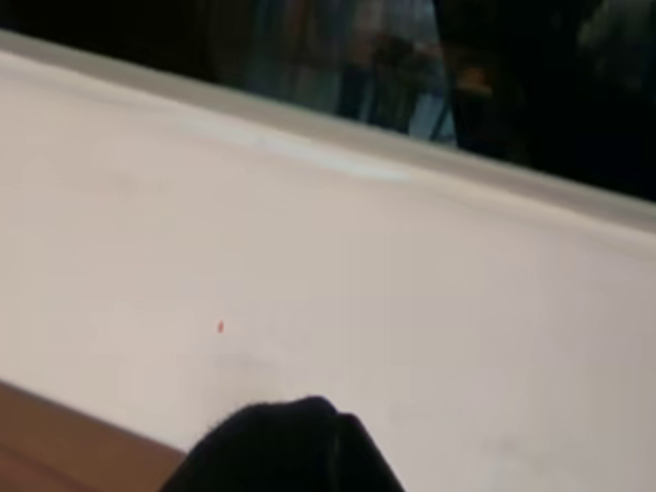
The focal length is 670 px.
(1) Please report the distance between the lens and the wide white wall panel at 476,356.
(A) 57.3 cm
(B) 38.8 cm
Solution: A
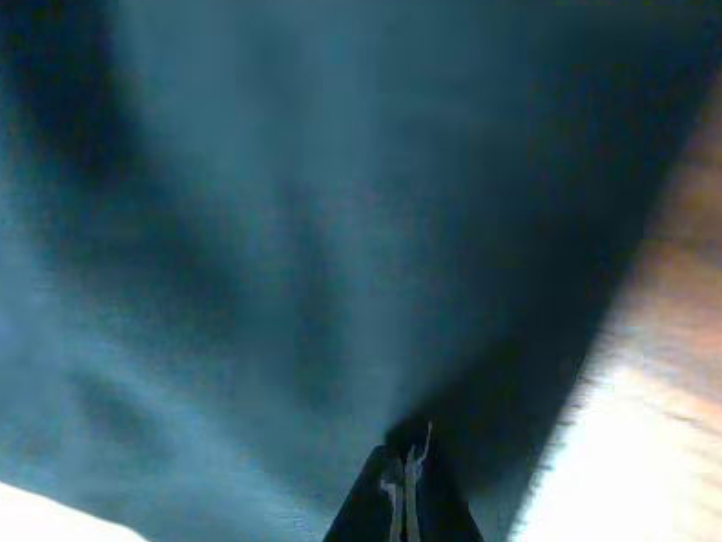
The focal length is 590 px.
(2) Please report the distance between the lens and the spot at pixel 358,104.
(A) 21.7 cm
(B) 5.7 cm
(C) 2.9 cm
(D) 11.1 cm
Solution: D
